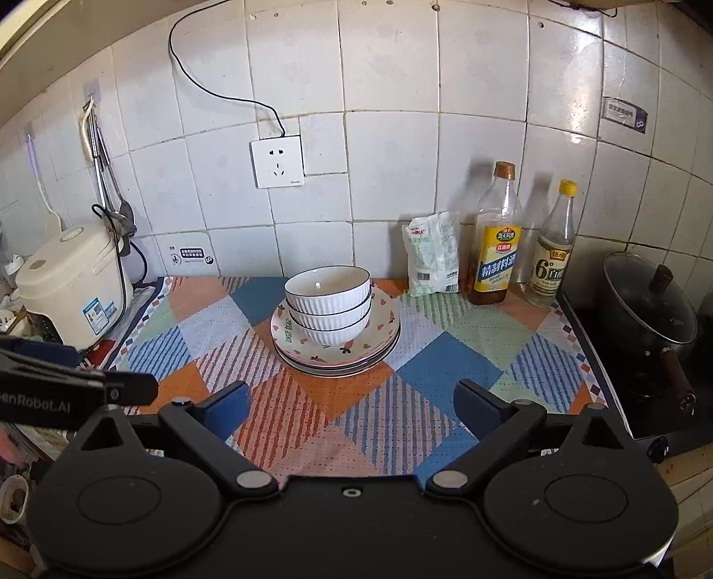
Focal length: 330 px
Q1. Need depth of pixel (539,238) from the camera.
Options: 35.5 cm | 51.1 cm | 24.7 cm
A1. 51.1 cm

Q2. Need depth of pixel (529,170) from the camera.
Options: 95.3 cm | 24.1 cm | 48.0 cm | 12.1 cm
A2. 48.0 cm

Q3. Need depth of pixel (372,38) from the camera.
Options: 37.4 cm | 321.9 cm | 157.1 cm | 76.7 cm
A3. 37.4 cm

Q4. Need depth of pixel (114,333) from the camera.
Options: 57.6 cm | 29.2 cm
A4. 57.6 cm

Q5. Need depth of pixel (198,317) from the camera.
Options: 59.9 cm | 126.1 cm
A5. 59.9 cm

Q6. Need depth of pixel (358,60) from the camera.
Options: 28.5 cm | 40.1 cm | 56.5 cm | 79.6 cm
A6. 40.1 cm

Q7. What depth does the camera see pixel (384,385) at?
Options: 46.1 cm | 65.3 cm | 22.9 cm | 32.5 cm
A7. 46.1 cm

